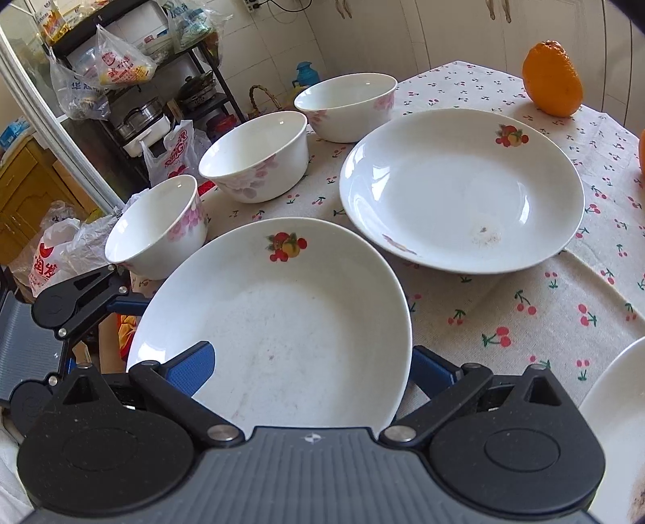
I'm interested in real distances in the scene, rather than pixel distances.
d(point 475,253, point 348,209)	8.8 cm.
d(point 425,140, point 299,362)	21.2 cm.
d(point 442,314, point 226,411)	14.0 cm.
distance camera to point 299,362	16.9 cm.
point 442,314 depth from viewpoint	16.1 cm.
point 425,140 z-depth	23.5 cm.
distance from camera to point 141,168	114.6 cm.
point 348,209 z distance from camera	19.0 cm.
